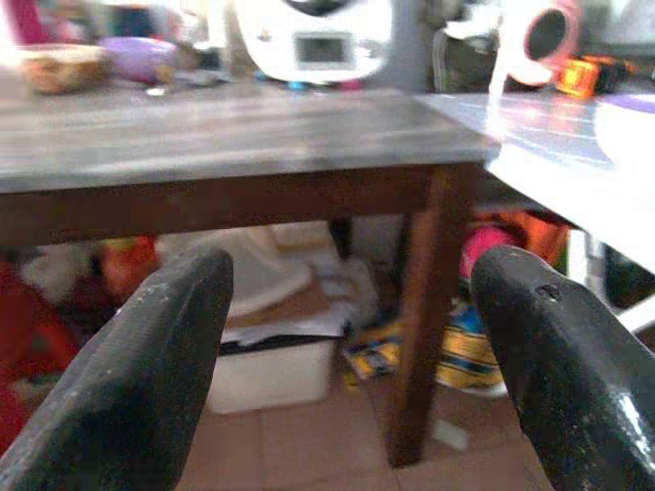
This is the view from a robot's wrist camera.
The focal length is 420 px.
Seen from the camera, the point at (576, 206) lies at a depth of 15.7 in.
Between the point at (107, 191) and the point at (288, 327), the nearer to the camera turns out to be the point at (107, 191).
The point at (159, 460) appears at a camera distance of 2.5 in.
